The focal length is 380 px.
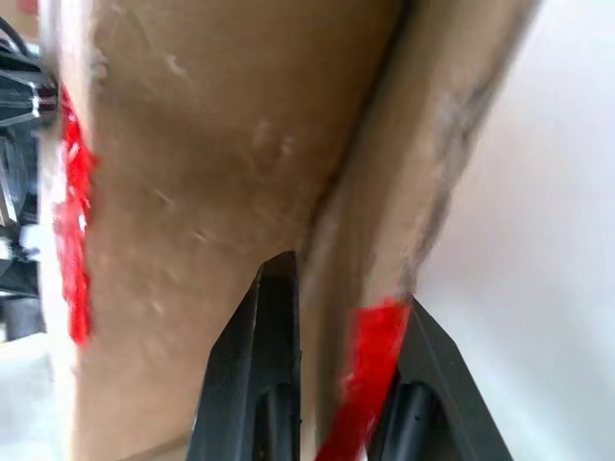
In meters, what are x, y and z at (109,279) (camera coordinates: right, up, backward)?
(-0.043, -0.012, -0.084)

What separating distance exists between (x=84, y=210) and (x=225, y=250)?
3.3 cm

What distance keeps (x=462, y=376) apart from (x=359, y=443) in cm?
2.2

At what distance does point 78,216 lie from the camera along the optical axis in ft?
0.25

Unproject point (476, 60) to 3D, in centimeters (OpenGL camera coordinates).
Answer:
(3.1, 2.9, -6.6)

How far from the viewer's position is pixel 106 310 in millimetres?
88

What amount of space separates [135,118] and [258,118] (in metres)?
0.03

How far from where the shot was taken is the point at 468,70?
0.214 ft

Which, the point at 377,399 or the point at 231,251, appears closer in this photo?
the point at 377,399

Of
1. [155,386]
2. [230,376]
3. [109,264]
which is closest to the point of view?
[230,376]

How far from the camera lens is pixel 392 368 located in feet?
0.21

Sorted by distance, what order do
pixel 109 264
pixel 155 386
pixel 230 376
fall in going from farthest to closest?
pixel 155 386 > pixel 109 264 > pixel 230 376

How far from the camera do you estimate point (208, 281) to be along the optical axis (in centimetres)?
9.7

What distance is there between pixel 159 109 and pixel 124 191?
0.72 inches

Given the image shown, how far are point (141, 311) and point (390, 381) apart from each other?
0.06 meters

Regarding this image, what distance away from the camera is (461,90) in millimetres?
65

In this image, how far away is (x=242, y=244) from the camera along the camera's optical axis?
9.8 centimetres

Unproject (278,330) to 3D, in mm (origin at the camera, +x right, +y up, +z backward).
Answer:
(-4, -18, -68)

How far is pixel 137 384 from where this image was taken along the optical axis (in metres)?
0.11

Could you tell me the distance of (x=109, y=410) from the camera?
0.358ft

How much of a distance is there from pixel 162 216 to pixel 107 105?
26 millimetres

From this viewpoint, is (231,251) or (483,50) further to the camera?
(231,251)
